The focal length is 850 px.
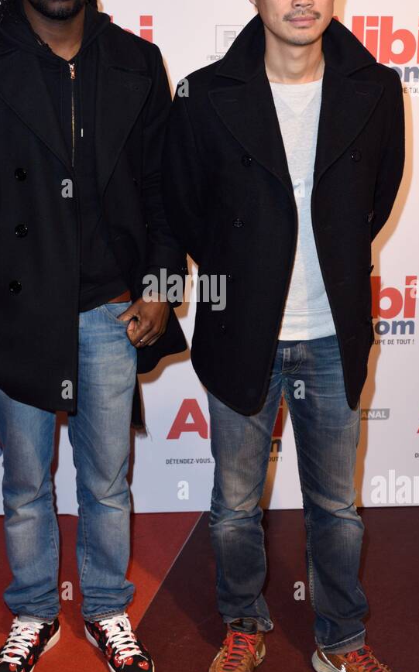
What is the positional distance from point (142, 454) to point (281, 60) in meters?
1.95

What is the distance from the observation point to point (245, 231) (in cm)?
220

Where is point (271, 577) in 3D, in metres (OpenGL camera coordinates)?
(0.23, -0.90, -3.17)

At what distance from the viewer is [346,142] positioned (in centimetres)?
214

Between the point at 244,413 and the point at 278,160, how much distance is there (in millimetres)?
672

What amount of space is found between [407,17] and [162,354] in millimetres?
1708

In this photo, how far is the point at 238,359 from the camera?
2268mm

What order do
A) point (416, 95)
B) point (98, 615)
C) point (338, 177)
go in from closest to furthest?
point (338, 177) < point (98, 615) < point (416, 95)

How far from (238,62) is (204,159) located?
26 cm

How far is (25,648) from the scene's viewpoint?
2.59 meters

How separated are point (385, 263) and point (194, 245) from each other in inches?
49.4

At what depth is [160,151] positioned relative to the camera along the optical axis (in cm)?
249

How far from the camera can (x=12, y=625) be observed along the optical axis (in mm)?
2734

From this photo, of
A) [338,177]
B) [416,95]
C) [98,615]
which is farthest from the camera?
[416,95]

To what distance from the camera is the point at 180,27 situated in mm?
3234

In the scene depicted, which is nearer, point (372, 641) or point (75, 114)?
point (75, 114)

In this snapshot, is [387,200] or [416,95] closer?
[387,200]

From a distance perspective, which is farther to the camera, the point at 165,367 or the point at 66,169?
the point at 165,367

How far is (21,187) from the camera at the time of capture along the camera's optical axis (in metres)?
2.29

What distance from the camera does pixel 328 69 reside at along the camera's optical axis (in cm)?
220

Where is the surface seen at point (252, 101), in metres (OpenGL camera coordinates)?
(0.11, 0.59, -2.15)

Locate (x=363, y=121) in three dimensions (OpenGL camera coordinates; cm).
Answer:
(39, 55, -217)

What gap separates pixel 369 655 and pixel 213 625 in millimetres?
575
